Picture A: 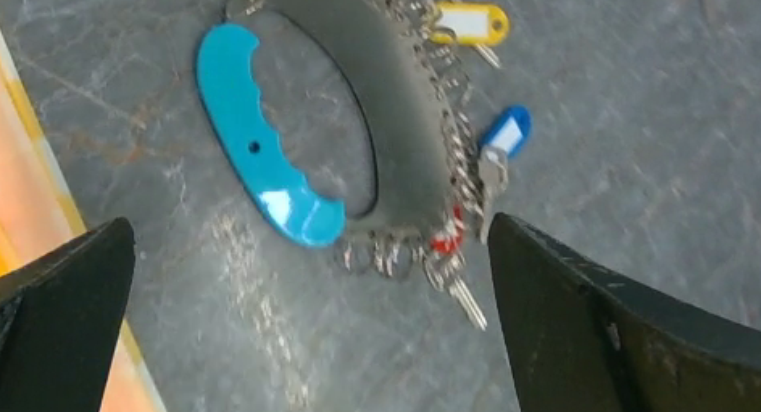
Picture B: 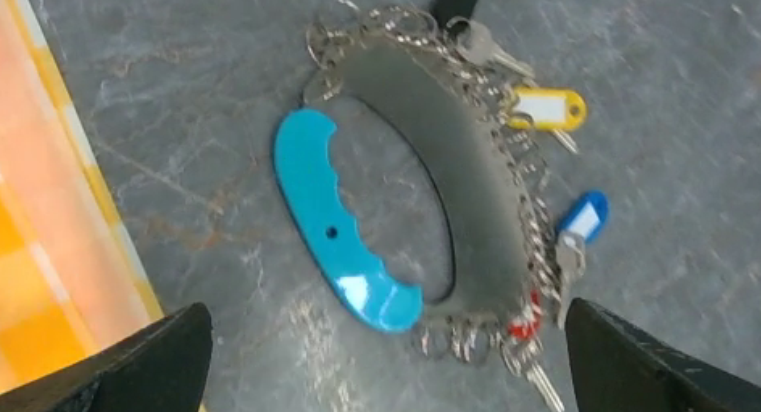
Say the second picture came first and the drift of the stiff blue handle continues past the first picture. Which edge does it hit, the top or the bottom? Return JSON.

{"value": "the top"}

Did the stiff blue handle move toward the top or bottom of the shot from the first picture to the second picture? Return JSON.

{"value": "bottom"}

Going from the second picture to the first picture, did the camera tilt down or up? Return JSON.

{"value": "down"}

